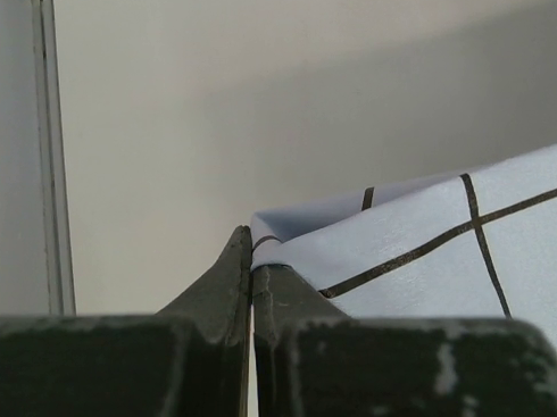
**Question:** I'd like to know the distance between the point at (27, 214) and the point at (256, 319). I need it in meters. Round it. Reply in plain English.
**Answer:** The distance separating the point at (27, 214) and the point at (256, 319) is roughly 0.44 m.

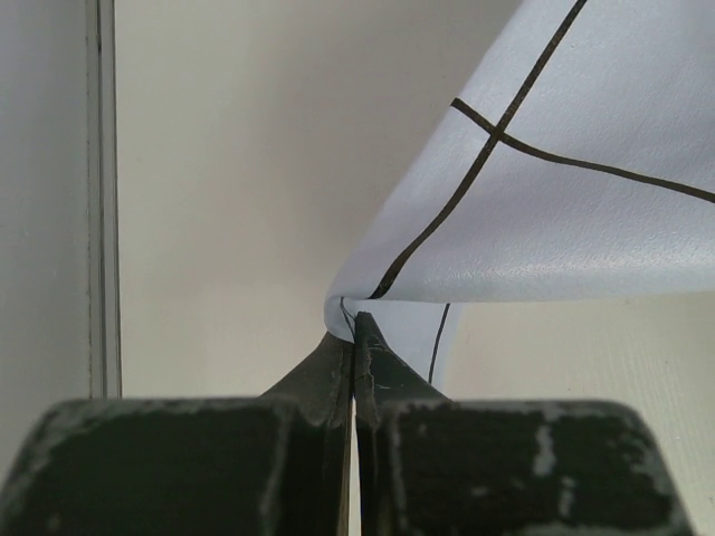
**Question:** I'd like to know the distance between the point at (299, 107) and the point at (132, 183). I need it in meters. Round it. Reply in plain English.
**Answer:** The distance separating the point at (299, 107) and the point at (132, 183) is roughly 0.14 m.

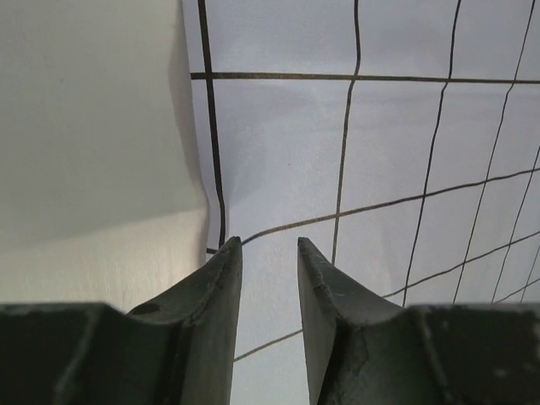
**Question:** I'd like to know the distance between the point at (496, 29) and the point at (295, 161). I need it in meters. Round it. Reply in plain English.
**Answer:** The distance separating the point at (496, 29) and the point at (295, 161) is roughly 0.18 m.

